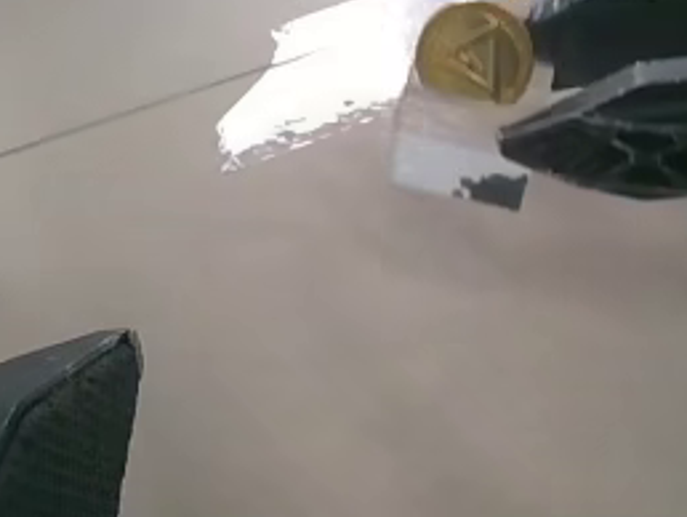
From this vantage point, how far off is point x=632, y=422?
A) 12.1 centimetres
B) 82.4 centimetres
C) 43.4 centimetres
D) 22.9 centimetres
D)
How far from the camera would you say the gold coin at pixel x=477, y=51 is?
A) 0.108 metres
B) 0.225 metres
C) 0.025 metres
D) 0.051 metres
B)
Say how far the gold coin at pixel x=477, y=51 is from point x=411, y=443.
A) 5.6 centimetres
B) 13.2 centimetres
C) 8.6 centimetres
C)
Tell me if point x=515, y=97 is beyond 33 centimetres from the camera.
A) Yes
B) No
B)
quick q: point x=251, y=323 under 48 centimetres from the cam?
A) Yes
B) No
A)
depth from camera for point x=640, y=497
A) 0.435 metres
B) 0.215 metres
B)
